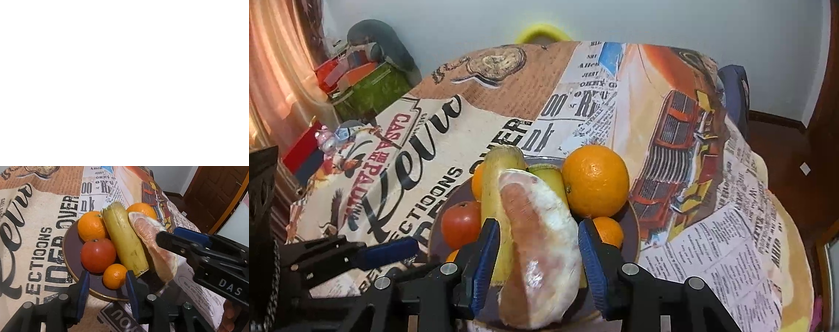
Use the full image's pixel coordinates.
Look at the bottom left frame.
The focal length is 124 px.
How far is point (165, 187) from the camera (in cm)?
165.4
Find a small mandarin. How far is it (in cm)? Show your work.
Pixel: (115, 276)
Edge pixels: (111, 289), (117, 263)
Apparent span = sqrt((117 - 111)^2 + (289 - 263)^2) = 27 px
Real span ≈ 3.4 cm
Distance from the camera = focal length * real span / apparent span = 124 * 3.4 / 27 = 15.6 cm
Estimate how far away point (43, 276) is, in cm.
15.8
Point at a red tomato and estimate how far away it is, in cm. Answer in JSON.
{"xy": [97, 254], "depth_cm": 15.5}
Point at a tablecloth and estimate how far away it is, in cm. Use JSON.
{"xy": [27, 225], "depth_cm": 21.1}
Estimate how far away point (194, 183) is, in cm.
149.6
